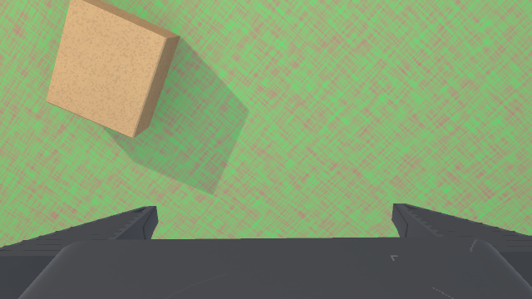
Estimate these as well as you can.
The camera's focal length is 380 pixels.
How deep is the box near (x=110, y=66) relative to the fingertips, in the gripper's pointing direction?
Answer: 10.1 cm ahead.
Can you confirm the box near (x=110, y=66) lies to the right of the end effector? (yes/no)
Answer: No
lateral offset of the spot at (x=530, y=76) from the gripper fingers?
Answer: My estimate is 16.0 cm right.
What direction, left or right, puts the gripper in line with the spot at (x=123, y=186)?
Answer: Left.
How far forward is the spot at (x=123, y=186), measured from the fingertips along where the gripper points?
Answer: The spot at (x=123, y=186): 13.0 cm.
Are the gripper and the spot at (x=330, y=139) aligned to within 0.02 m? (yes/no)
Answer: No
